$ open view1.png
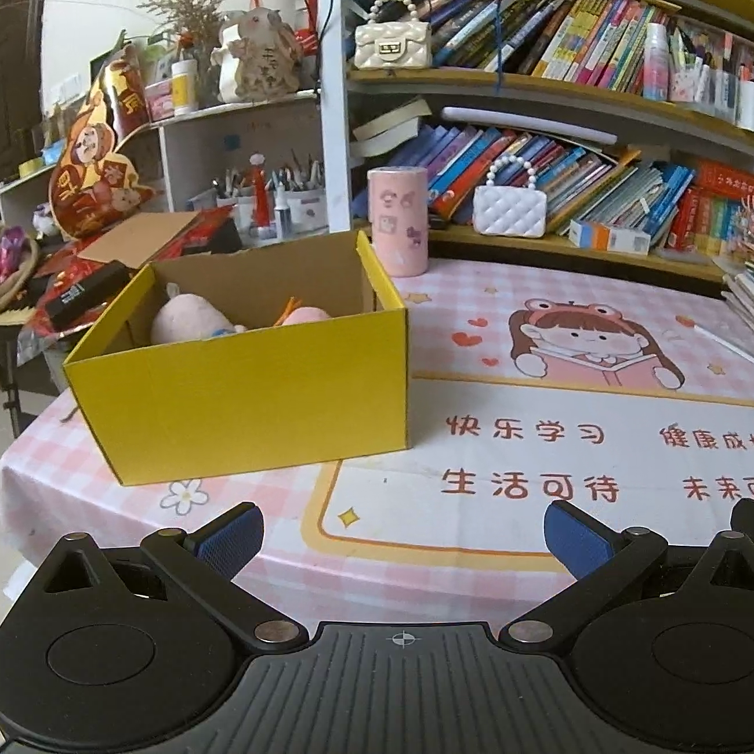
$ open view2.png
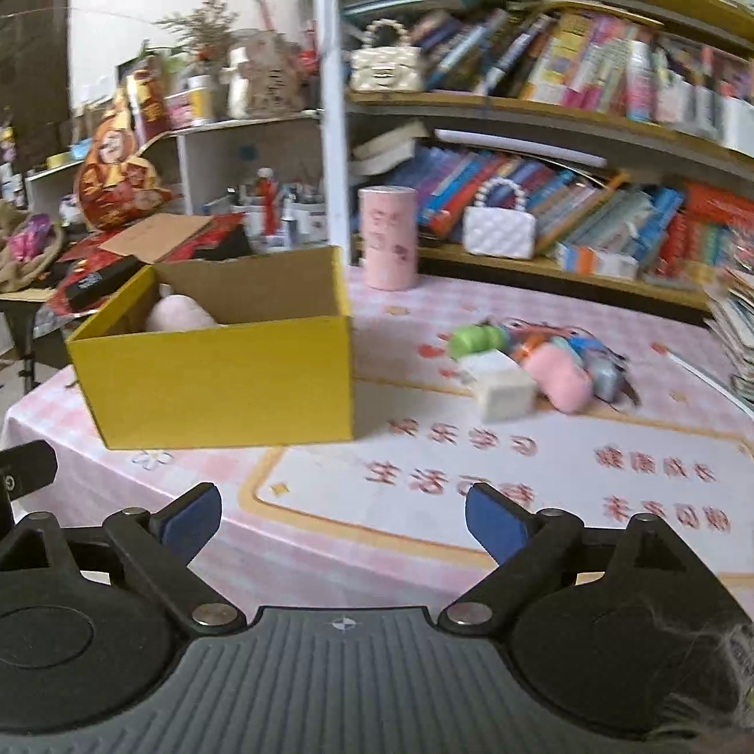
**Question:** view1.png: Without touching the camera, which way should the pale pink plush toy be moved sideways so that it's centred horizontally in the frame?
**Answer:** right

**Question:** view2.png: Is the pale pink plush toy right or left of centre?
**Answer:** right

